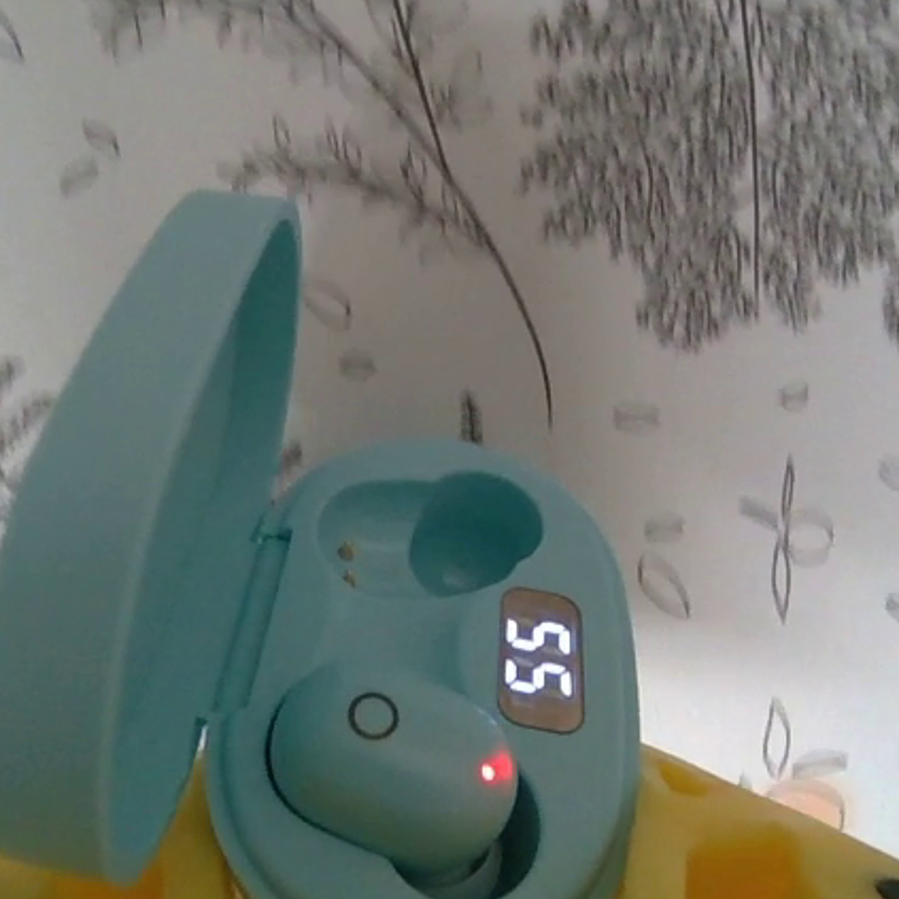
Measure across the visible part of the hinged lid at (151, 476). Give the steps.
Actual span ≈ 5.1 cm
Opposite edges: (35, 859), (236, 196)
Span in the image = √((236 − 35)² + (859 − 196)²) = 693 px
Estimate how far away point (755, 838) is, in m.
0.069
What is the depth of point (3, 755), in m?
0.051
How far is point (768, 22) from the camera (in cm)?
10.4
